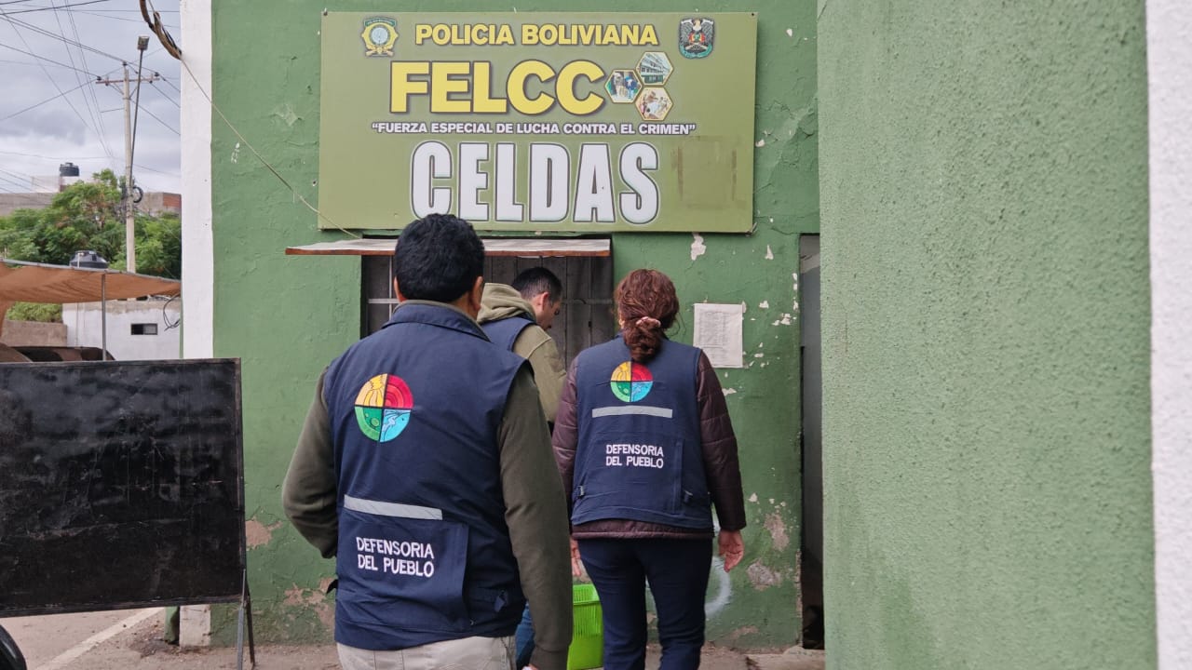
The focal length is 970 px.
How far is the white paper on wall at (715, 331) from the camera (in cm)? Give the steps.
Edges: (718, 303), (718, 368)
Actual size: about 35.9 cm
Size in pixels = 368 - 303 = 65 px
Distance = focal length * actual size / size in pixels = 970 * 35.9 / 65 = 535.7 cm
